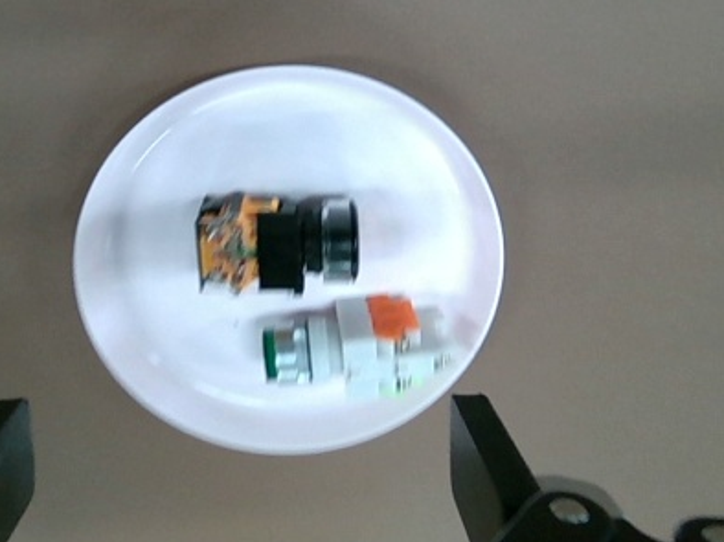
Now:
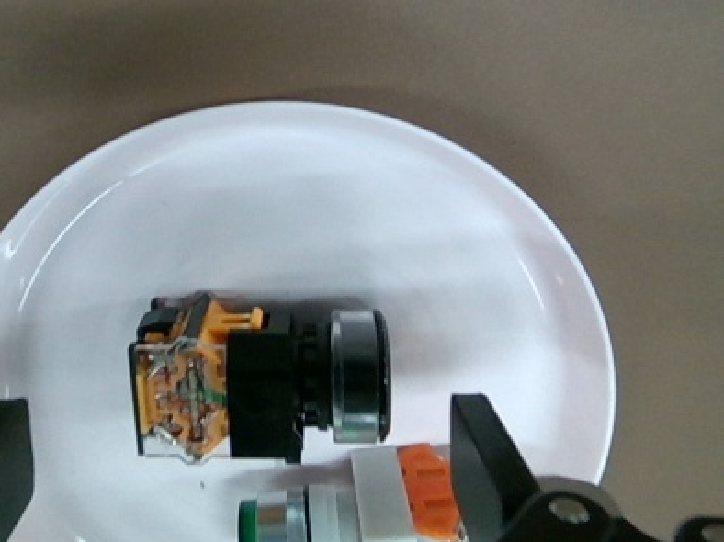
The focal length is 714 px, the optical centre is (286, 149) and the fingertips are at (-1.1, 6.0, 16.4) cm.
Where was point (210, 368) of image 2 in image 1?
[246, 234]
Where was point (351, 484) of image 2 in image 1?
[335, 317]
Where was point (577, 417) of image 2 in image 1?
[482, 274]
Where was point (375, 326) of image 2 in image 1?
[350, 211]
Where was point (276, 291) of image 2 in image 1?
[286, 189]
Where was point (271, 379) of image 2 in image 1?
[285, 240]
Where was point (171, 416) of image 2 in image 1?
[221, 264]
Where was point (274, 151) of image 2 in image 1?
[285, 98]
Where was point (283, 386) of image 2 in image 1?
[293, 245]
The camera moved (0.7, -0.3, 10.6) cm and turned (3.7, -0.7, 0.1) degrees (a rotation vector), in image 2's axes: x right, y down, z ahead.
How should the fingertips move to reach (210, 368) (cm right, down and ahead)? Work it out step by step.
Same point in image 1: (246, 234)
Lens distortion: small
Corrected for the turn = (246, 234) rotated by (-3.7, 0.7, -0.1) degrees = (255, 281)
Shift in y = 281 - 368 = -87 px
Pixels from centre = 281 - 149 = 132 px
Depth = (focal length * move down - pixels from centre * move ahead) / shift = (714 * (-0.3) - 132 * 10.6) / (-87) = (-214.2 - 1399.2) / (-87) = -1613.4 / (-87) = 18.5 cm
Right of the camera = (x - centre x) * depth / focal length = (210 - 286) * 18.5 / 714 = -2.0 cm
Down from the camera = (y - centre y) * depth / focal length = (368 - 149) * 18.5 / 714 = 5.7 cm
Offset = (right, down, depth) - fingertips = (-2.0, 5.7, 18.5) - (-1.1, 6.0, 16.4) = (-0.9, -0.3, 2.1) cm
If I closed now, would that point be between the fingertips? no
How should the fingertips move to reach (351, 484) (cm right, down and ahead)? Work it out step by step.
Same point in image 1: (335, 317)
Lens distortion: small
Corrected for the turn = (335, 317) rotated by (-3.7, 0.7, -0.1) degrees = (345, 367)
Shift in y = 367 - 484 = -117 px
Pixels from centre = 367 - 149 = 218 px
Depth = (focal length * move down - pixels from centre * move ahead) / shift = (714 * (-0.3) - 218 * 10.6) / (-117) = (-214.2 - 2310.8) / (-117) = -2525 / (-117) = 21.6 cm
Right of the camera = (x - centre x) * depth / focal length = (351 - 286) * 21.6 / 714 = 2.0 cm
Down from the camera = (y - centre y) * depth / focal length = (484 - 149) * 21.6 / 714 = 10.1 cm
Offset = (right, down, depth) - fingertips = (2.0, 10.1, 21.6) - (-1.1, 6.0, 16.4) = (3.1, 4.1, 5.2) cm
If I closed now, would that point be between the fingertips? no
